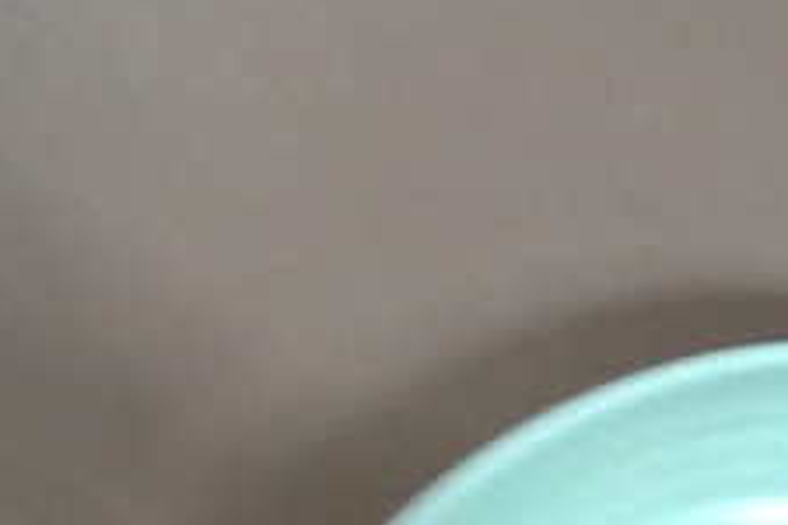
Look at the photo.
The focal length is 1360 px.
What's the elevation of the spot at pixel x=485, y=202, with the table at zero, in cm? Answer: 0.0 cm.
